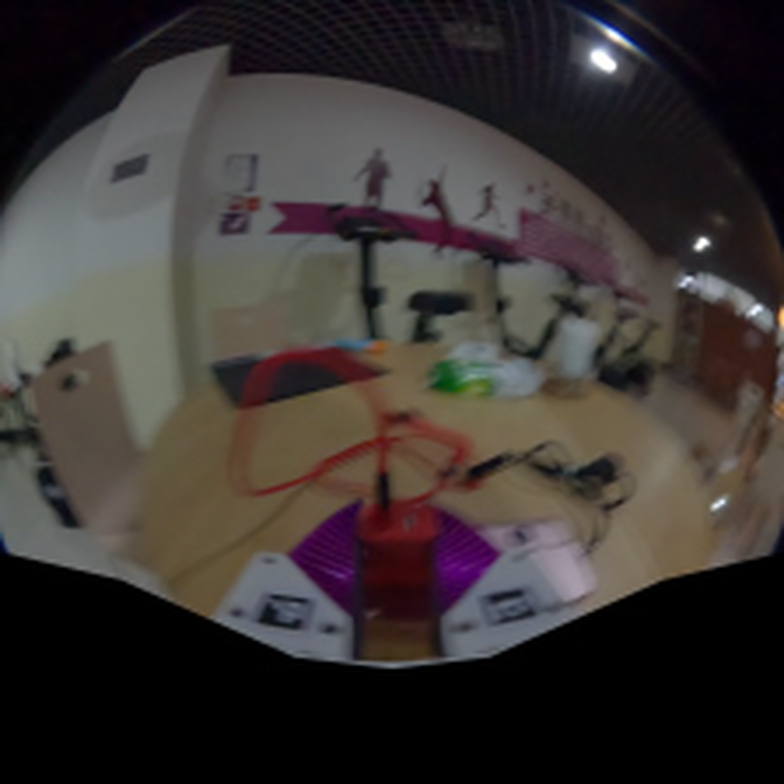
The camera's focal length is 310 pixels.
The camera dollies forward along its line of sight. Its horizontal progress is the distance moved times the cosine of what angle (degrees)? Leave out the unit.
21
